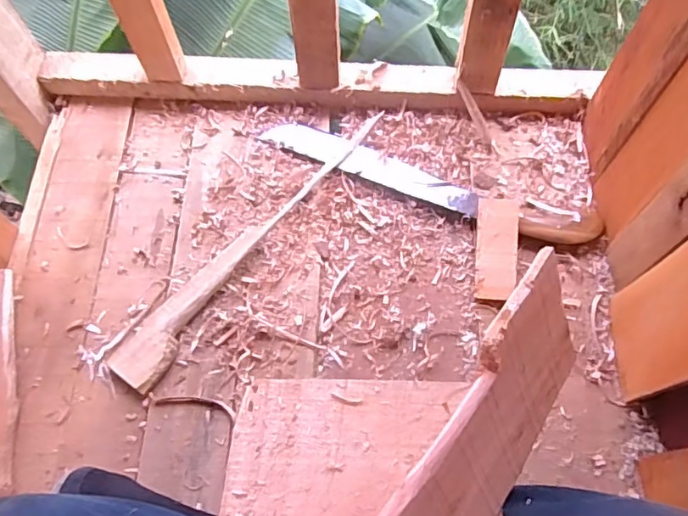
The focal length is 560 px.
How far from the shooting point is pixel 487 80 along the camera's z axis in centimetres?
68.4

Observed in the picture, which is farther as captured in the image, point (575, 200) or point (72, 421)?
point (575, 200)

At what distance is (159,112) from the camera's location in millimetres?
748

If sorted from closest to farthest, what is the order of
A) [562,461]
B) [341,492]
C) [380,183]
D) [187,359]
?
[341,492] → [562,461] → [187,359] → [380,183]

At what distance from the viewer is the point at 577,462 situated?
0.562 metres

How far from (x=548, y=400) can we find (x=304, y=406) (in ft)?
0.627

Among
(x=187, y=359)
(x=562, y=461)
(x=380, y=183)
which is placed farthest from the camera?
(x=380, y=183)

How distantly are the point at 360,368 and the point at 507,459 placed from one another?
0.245 metres

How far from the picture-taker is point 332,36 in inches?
25.60

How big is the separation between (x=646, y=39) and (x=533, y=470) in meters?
0.451

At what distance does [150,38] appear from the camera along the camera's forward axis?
0.674 m

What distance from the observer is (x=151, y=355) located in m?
0.606

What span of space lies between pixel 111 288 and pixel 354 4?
86.8cm

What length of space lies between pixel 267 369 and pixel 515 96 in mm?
461

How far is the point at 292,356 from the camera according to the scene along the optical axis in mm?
616

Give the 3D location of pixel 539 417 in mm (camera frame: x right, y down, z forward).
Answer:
(150, 122, 423)

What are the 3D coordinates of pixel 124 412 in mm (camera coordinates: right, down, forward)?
(-233, 164, 601)

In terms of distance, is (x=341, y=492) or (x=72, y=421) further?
(x=72, y=421)

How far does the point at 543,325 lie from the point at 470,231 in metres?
0.277

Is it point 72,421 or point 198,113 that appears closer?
point 72,421

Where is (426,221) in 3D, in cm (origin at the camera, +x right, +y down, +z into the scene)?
(10.1, -4.5, 68.1)

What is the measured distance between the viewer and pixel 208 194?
27.67 inches

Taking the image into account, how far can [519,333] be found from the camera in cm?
37.9
